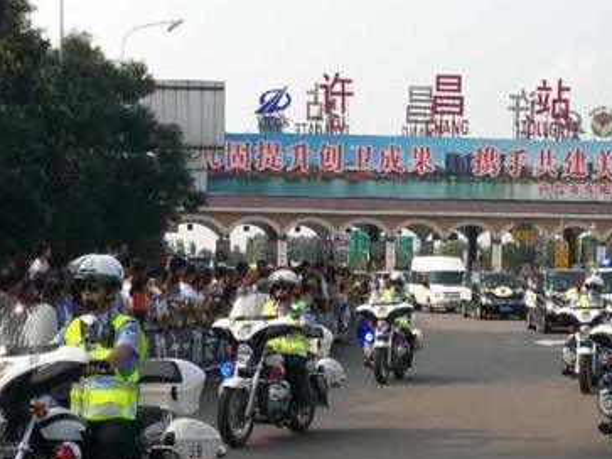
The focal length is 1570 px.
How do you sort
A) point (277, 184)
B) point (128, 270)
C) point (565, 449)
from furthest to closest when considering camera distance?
point (277, 184) → point (128, 270) → point (565, 449)

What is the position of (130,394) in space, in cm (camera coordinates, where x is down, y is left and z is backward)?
(90, 95, -852)

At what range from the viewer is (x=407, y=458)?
13918mm

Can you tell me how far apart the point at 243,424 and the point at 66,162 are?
25157 millimetres

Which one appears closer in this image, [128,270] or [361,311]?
[128,270]

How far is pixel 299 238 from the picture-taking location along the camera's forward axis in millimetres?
79273

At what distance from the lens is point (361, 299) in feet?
127

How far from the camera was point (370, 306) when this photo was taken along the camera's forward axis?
24.4 meters

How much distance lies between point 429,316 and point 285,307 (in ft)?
125

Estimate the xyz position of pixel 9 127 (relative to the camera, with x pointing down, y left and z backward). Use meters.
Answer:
(-2.29, 6.64, -35.09)

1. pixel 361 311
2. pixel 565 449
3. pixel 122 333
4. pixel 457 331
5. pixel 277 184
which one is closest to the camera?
pixel 122 333

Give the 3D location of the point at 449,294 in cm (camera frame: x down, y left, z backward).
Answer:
(232, -509, -5636)

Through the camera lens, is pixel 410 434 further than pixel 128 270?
No

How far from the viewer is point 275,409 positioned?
15.4m

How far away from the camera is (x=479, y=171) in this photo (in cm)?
7693

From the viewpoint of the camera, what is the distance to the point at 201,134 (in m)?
63.7

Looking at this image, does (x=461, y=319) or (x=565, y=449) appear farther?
(x=461, y=319)

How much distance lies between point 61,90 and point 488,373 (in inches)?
675

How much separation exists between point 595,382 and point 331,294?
1311 centimetres

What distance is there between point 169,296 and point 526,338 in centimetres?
1680

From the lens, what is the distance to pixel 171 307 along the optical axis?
2232cm

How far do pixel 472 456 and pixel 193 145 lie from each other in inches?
1904

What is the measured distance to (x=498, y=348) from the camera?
33.0 meters
